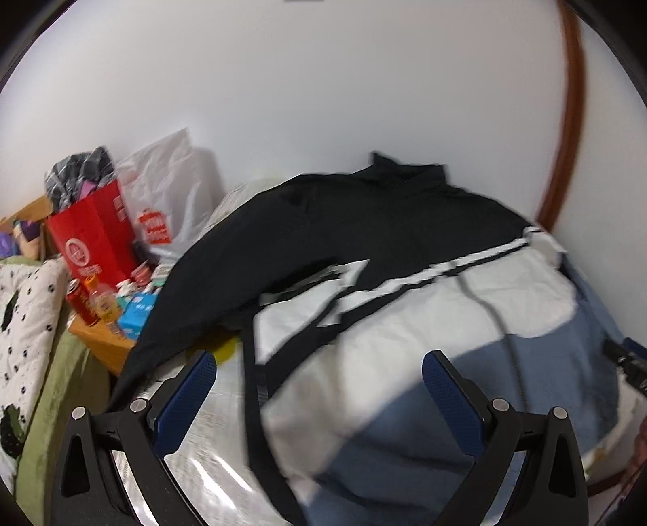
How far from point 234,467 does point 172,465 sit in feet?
0.18

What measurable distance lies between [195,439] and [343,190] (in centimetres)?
45.1

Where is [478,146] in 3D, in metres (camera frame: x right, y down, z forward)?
(0.401, -0.344, 0.475)

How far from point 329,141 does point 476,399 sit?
1.858 feet

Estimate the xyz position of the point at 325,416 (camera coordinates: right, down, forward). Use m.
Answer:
(0.003, 0.106, 0.175)

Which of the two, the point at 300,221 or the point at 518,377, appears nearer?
the point at 518,377

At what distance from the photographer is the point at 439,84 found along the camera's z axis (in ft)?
1.26

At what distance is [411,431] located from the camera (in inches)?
6.39

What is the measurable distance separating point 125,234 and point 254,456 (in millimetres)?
595

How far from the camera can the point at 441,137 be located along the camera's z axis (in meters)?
0.47

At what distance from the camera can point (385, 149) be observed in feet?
1.68

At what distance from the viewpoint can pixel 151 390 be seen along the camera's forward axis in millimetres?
184

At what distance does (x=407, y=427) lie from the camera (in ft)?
0.54

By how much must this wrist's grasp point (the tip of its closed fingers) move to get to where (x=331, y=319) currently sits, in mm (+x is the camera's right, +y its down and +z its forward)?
(10, 2, 104)

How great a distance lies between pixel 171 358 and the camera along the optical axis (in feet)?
0.66

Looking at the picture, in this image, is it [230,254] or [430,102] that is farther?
[430,102]

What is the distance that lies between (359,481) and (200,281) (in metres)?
0.26

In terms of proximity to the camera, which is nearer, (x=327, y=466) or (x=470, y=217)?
(x=327, y=466)

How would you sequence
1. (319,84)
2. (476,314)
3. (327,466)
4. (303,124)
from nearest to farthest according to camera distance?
(327,466) → (476,314) → (319,84) → (303,124)

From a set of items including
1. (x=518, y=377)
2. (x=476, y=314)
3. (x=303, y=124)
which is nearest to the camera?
(x=518, y=377)

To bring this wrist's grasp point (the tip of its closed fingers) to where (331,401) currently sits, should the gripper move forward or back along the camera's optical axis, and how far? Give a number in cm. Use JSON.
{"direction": "forward", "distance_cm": 6.1}

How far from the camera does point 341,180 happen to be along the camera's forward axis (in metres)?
0.49

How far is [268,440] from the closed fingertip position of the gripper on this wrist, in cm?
8.5

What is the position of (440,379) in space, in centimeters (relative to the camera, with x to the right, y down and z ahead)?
(4.9, 4.0, 8.7)

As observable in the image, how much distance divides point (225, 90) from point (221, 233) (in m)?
0.37

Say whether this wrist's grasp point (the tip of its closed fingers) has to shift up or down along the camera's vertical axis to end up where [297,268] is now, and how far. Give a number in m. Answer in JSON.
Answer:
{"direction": "up", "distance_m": 0.050}

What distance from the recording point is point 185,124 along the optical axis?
17.67 inches
